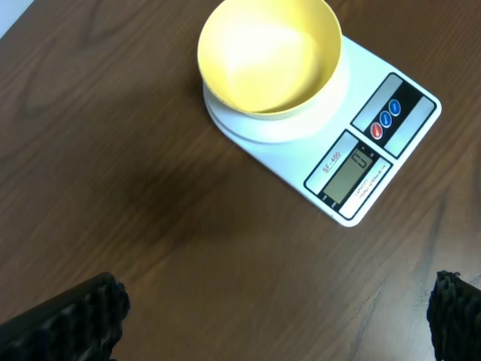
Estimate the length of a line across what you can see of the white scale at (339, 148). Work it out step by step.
Actual span ≈ 14.9 cm
Edges: (271, 169), (362, 48)
Span in the image = √((362 - 271)² + (169 - 48)²) = 151 px
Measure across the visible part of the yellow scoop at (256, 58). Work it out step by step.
Actual span ≈ 11.7 cm
Edges: (197, 58), (340, 58)
Span in the image = 340 - 197 = 143 px
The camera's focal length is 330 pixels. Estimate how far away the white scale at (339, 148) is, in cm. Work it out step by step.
Depth = focal length × actual span / span in the image = 330 × 14.9 / 151 = 32.6 cm
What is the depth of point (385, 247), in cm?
29.9
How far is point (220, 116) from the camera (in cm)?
30.1
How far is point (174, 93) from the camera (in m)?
0.358
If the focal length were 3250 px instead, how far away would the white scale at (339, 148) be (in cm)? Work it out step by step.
Depth = focal length × actual span / span in the image = 3250 × 14.9 / 151 = 320.7 cm
